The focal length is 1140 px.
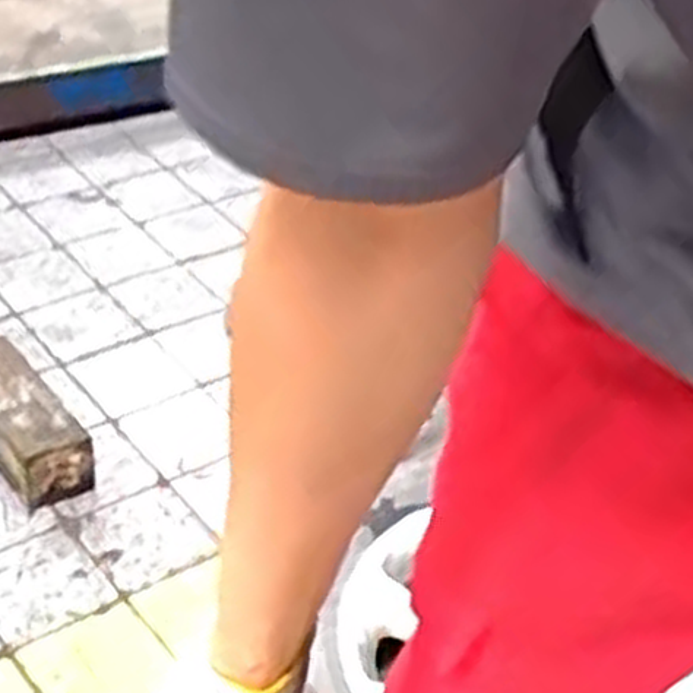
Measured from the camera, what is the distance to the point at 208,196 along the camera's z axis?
85.55 inches

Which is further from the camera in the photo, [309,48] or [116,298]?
[116,298]

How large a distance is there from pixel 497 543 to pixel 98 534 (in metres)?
0.97

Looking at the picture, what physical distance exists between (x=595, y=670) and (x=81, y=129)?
191.1 cm

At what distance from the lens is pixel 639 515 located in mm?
569

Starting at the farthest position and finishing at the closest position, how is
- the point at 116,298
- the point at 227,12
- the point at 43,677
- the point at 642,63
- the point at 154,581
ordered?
the point at 116,298 > the point at 154,581 > the point at 43,677 > the point at 642,63 > the point at 227,12

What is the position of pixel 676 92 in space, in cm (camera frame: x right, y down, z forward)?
(11.5, -8.8, 41.4)

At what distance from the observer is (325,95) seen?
337 millimetres

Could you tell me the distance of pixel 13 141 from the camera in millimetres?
2234

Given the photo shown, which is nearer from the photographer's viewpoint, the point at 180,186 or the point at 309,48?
the point at 309,48

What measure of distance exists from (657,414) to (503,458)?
0.08 m

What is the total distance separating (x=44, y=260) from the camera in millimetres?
1955

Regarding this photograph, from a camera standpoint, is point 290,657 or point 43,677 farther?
point 43,677

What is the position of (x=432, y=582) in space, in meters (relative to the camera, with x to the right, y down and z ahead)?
(0.049, 0.135, 0.641)

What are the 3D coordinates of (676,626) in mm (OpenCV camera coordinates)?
(173, 146, 586)

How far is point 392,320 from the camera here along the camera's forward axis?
0.44 meters

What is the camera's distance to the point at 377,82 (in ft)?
1.09

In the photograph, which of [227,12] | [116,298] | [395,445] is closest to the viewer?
[227,12]

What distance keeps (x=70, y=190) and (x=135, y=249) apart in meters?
0.22

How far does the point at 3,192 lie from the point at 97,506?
834 mm

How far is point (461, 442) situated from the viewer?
0.60m

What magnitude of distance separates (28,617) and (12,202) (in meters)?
0.97

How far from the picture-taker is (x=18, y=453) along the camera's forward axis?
144.7 cm
